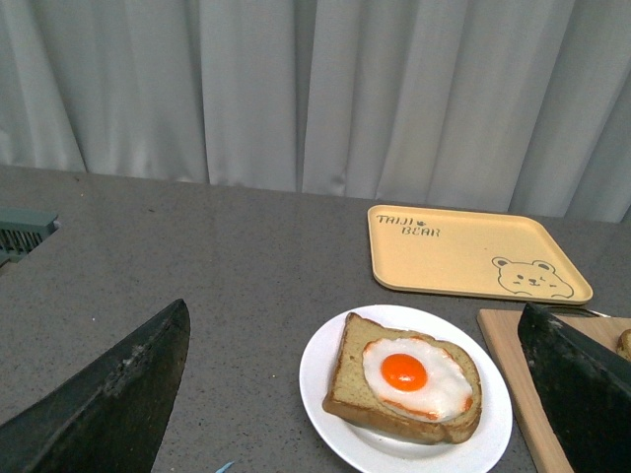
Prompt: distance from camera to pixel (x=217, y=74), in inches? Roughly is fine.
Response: 26

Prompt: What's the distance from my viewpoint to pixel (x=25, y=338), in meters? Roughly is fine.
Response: 0.43

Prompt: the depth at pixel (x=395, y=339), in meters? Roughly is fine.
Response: 0.39

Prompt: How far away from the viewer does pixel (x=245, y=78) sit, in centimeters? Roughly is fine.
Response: 66

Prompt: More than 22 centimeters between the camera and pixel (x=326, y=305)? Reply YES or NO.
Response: YES

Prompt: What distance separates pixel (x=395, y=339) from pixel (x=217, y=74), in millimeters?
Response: 523

